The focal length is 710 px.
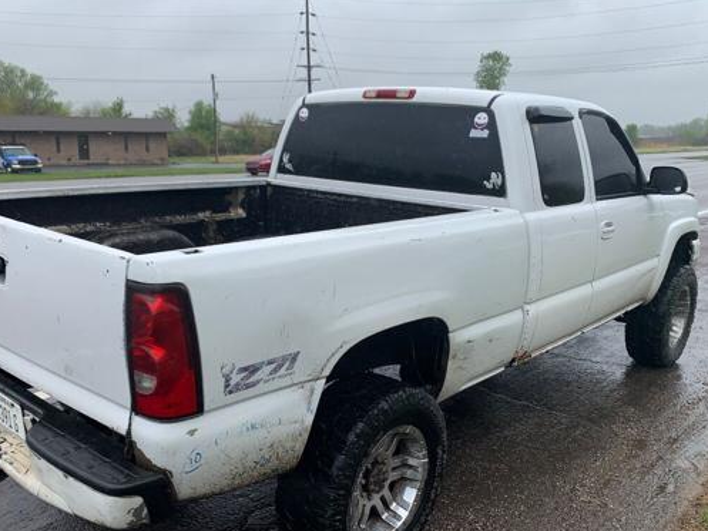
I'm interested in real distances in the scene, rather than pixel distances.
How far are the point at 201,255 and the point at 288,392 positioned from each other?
59 centimetres

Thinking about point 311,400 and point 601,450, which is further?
point 601,450

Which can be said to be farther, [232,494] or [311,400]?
[232,494]

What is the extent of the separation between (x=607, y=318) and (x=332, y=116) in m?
2.19

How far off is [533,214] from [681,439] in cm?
180

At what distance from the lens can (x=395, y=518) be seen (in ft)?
9.74

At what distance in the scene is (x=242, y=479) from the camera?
2333 mm

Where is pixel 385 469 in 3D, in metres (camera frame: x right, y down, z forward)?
(0.13, 0.85, 2.93)

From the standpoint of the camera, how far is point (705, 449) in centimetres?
412

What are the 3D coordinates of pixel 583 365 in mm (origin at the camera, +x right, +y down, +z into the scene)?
(1791, 781, 5590)

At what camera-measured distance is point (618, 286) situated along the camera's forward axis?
179 inches

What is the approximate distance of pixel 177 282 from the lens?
6.74ft

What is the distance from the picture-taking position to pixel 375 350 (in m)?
3.02

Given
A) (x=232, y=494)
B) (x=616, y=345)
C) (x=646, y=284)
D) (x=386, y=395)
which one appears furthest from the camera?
(x=616, y=345)

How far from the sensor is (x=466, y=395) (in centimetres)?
488

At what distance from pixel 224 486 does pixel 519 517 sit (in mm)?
1669

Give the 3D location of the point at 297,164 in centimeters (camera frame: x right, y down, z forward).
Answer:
(-38, -66, 468)

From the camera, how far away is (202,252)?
2159mm

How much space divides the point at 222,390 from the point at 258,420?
18 cm

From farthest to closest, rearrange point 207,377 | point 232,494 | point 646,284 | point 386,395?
point 646,284, point 232,494, point 386,395, point 207,377

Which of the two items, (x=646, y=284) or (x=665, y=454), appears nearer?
(x=665, y=454)

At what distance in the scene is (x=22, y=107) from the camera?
7450 cm

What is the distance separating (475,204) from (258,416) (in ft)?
6.13
